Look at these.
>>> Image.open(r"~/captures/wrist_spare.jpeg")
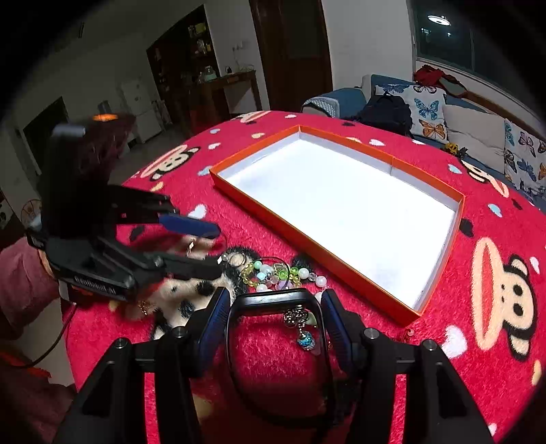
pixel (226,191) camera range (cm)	27.3
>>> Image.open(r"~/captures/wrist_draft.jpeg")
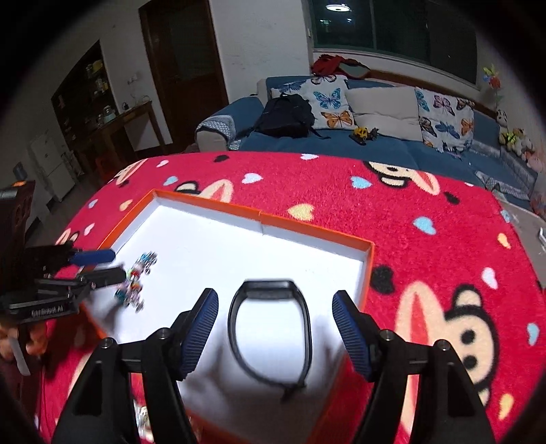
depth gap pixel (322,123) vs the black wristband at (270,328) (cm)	110.3
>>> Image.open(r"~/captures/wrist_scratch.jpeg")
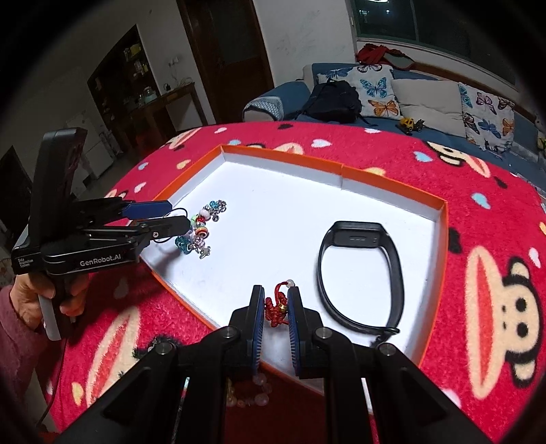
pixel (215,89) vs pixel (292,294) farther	pixel (215,89)
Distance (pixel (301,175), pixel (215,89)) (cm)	243.0
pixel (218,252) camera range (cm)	19.7
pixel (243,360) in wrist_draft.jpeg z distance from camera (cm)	14.5
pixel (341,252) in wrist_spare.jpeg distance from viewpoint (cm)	19.6
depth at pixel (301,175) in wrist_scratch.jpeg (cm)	24.2
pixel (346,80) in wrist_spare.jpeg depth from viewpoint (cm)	150.8
